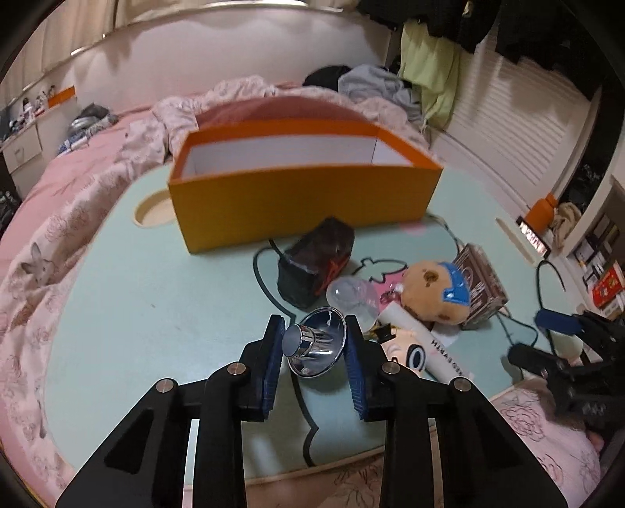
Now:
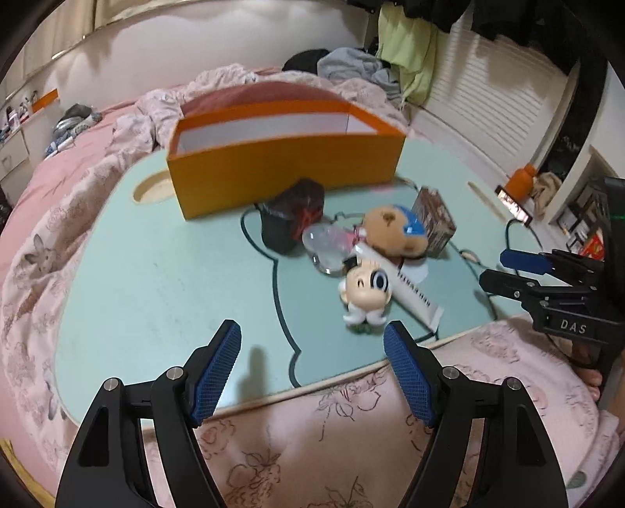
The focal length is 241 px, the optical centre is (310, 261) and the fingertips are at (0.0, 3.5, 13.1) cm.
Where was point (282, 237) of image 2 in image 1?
[303, 290]
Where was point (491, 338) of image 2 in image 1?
[520, 411]
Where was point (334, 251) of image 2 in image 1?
[362, 311]
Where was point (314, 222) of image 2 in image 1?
[340, 274]
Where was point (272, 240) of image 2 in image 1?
[290, 291]
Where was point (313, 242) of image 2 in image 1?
[339, 299]
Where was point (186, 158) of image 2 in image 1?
[192, 183]
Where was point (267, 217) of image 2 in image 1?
[287, 267]
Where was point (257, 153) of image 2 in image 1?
[277, 182]
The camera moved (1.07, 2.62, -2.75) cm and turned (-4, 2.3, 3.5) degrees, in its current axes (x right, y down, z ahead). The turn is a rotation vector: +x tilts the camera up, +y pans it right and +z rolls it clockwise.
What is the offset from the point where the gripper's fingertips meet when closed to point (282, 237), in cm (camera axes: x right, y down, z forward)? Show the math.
Same point in image 1: (303, 290)
Lens distortion: small
Corrected for the turn = (303, 290) rotated by (4, -2.3, -3.5) degrees = (295, 274)
Shift in y = 274 − 237 = 37 px
Pixels from centre = 274 − 261 = 13 px
Depth = (focal length × move down − pixels from centre × move ahead) ÷ shift = (241 × 2.62 − 13 × (-2.75)) ÷ 37 = (631.42 − (-35.75)) ÷ 37 = 667.17 ÷ 37 = 18.0 cm
Right of the camera = (x − centre x) × depth ÷ focal length = (282 − 310) × 18.0 ÷ 241 = -2.1 cm
Down from the camera = (y − centre y) × depth ÷ focal length = (237 − 261) × 18.0 ÷ 241 = -1.8 cm
Offset = (right, down, depth) − fingertips = (-2.1, -1.8, 18.0) − (0.0, 3.5, 13.1) = (-2.1, -5.3, 4.9) cm
Between the fingers? no
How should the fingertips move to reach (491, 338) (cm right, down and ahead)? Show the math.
Same point in image 1: (520, 411)
Lens distortion: too large to triangulate
Depth by eye ≈ 12.2 cm
Right of the camera ≈ 12.2 cm
Down from the camera ≈ 5.2 cm
Offset = (right, down, depth) − fingertips = (12.2, 5.2, 12.2) − (0.0, 3.5, 13.1) = (12.2, 1.7, -0.9) cm
Between the fingers? no
